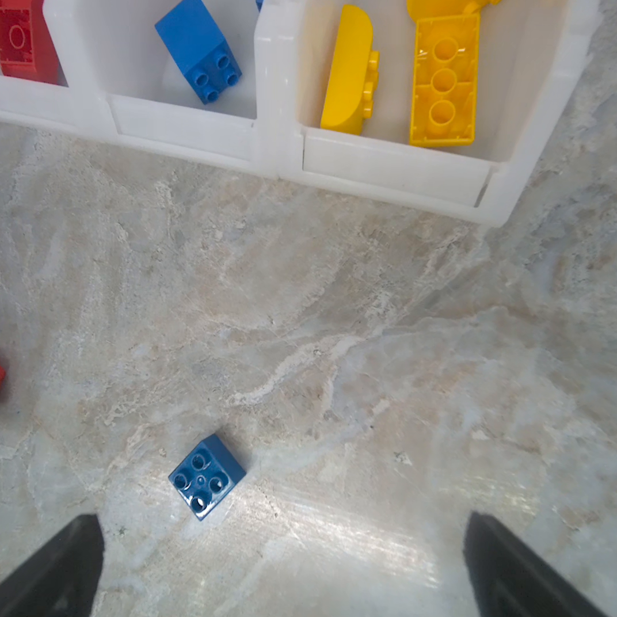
**Suppose the yellow lego @ (445, 53) gets towed away from the blue brick @ (192, 36). Which side of the yellow lego @ (445, 53) is at the front, right or left?
A) left
B) right**
B)

**If this photo were rotated 180 degrees, which side of the yellow lego @ (445, 53) would the blue brick @ (192, 36) be on: left or right?
A) right
B) left**
A)

